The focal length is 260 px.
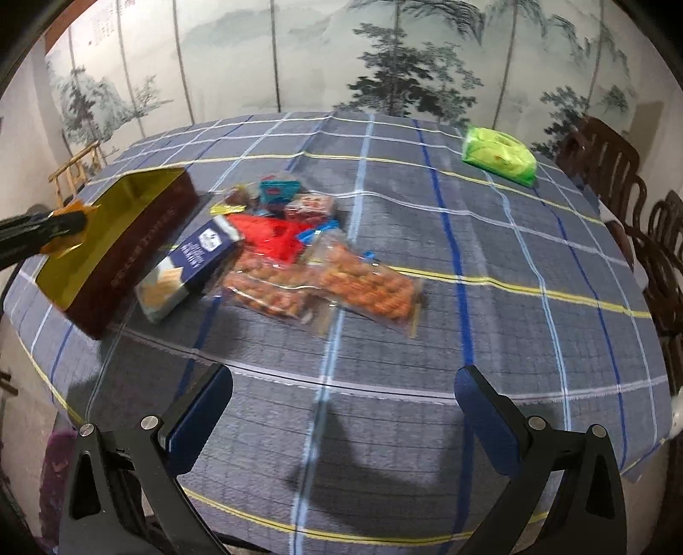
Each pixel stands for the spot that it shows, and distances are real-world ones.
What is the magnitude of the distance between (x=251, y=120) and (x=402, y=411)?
2.233ft

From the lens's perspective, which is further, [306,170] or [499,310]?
[306,170]

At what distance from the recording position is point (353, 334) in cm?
19.5

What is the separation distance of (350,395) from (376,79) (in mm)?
1127

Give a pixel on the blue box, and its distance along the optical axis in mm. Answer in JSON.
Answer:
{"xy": [192, 264], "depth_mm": 207}

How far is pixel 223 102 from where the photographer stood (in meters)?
0.929

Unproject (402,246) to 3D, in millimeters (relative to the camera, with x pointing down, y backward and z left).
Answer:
(-41, -250, -58)

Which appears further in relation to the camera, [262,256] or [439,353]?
[262,256]

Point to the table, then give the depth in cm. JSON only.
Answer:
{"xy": [470, 299], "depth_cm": 21.4}

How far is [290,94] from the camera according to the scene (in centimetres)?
90.5

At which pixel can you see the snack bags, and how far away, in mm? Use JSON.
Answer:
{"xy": [367, 290], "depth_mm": 195}

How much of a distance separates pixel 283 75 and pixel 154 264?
1.072 meters

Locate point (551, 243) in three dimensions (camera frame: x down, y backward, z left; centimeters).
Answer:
(-6.2, -26.8, -28.1)

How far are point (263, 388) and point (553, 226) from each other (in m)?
0.425

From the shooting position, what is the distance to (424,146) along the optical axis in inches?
16.34

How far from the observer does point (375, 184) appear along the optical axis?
32.1cm

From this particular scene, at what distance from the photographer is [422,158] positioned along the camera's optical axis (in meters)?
0.381

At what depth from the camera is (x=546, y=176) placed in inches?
16.13

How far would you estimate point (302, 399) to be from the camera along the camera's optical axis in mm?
164

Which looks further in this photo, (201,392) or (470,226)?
(470,226)
